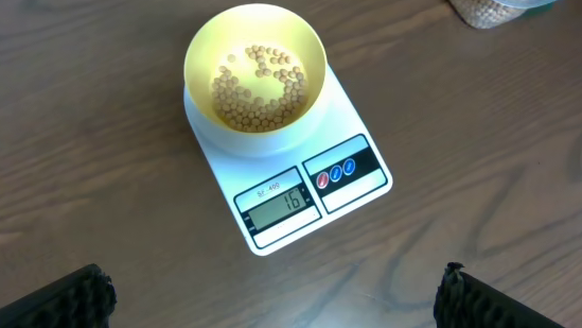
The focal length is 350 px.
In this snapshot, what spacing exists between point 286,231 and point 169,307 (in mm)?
130

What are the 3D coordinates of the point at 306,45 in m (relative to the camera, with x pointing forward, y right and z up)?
(0.309, 0.014, 0.106)

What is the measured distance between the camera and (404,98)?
0.374 metres

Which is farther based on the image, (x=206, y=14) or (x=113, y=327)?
(x=206, y=14)

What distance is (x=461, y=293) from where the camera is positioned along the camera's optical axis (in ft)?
0.280

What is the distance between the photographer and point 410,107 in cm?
37.1

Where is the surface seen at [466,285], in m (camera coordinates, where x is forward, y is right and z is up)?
(0.084, 0.043, -0.029)

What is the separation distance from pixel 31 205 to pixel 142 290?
14.4 cm

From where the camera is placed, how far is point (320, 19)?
1.294 feet

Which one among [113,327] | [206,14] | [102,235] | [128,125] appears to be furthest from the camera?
[206,14]

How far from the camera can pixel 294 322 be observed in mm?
314

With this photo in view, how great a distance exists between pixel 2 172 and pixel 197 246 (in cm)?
21.9

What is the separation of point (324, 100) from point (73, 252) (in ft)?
0.934

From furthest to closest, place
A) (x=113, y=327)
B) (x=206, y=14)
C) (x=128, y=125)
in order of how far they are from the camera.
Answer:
(x=206, y=14), (x=128, y=125), (x=113, y=327)

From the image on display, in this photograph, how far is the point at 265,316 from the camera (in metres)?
0.315

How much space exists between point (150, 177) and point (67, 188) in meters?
0.085

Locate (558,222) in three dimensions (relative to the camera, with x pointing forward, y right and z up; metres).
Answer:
(0.346, 0.263, -0.058)

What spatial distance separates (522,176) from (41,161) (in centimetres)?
49.2

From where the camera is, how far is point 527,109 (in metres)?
0.375

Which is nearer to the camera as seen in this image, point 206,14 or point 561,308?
point 561,308

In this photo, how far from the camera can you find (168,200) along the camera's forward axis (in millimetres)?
338

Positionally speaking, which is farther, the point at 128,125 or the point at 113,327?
the point at 128,125

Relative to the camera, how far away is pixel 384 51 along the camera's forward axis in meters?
0.387
